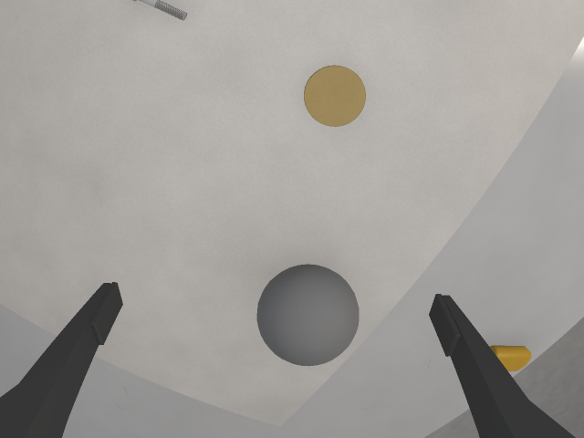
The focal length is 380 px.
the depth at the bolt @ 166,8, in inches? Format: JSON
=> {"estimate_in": 4.1}
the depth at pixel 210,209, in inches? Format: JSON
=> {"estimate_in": 5.5}
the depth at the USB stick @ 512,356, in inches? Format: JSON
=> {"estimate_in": 6.8}
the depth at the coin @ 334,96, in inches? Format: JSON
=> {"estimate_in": 4.8}
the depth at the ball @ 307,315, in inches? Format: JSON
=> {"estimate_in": 4.7}
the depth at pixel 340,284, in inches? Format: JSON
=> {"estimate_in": 5.1}
